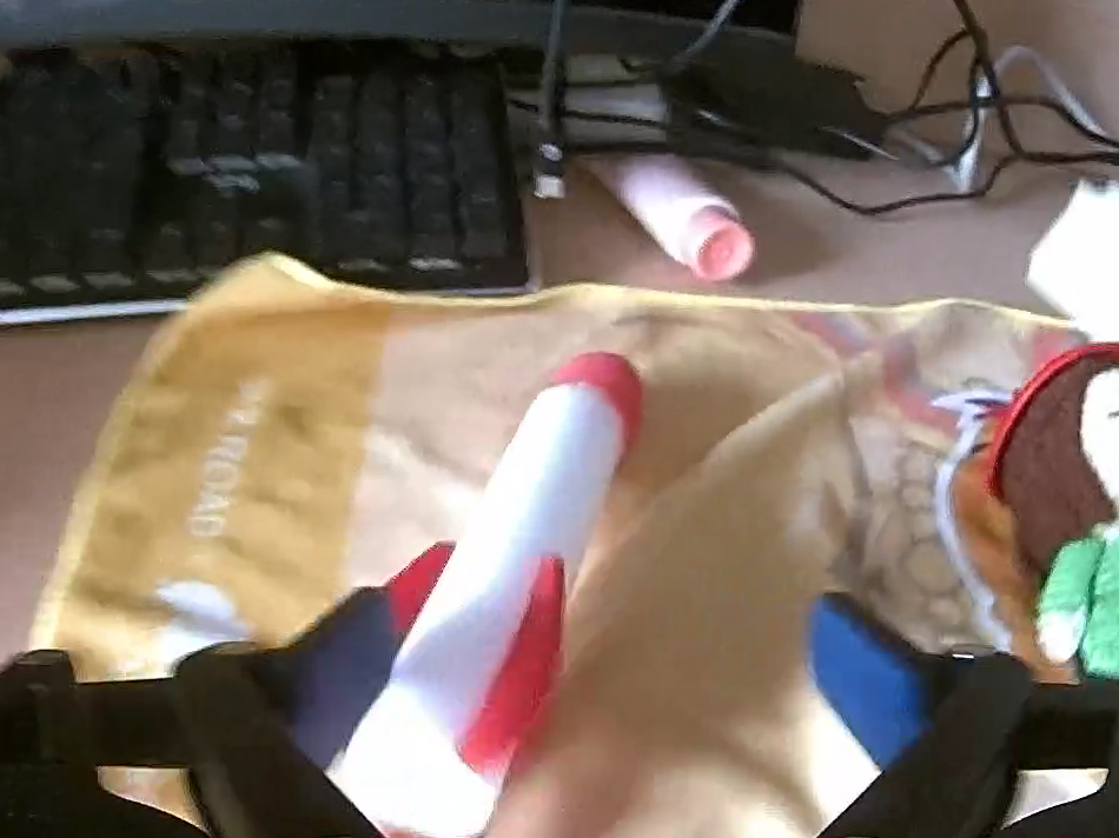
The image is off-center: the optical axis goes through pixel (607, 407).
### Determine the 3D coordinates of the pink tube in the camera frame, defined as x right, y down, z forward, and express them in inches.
(1.5, -2.7, 13.9)

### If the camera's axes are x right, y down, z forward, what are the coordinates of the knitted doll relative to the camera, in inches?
(6.0, 1.4, 8.9)

